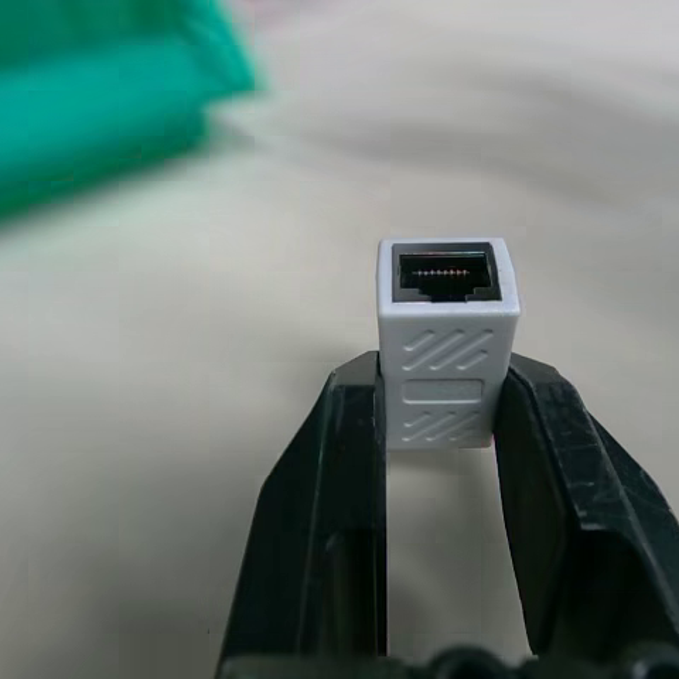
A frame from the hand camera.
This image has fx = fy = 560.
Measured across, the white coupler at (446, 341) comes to 20 mm.
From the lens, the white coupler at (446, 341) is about 83 mm away.
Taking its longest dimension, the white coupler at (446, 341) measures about 36 mm.
